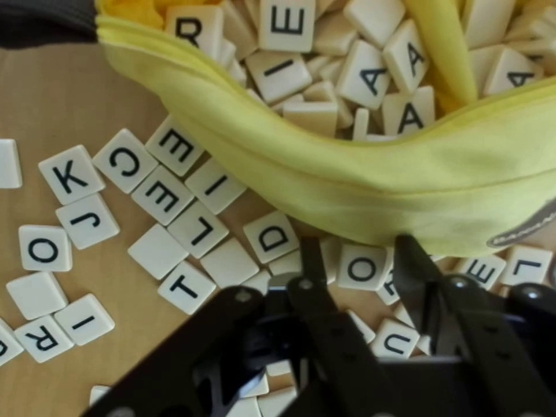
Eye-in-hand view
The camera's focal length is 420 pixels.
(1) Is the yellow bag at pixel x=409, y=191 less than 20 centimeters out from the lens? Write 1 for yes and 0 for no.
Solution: 1
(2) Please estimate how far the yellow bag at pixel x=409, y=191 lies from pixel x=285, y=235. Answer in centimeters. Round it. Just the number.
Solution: 6
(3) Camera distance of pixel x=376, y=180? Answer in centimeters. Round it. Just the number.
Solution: 13
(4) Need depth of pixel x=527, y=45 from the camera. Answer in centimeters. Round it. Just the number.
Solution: 15
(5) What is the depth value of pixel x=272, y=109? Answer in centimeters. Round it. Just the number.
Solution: 15
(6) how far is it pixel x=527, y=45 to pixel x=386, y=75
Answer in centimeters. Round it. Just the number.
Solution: 5
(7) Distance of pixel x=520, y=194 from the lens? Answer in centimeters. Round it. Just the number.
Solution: 14
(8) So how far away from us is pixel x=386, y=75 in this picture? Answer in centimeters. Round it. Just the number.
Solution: 15
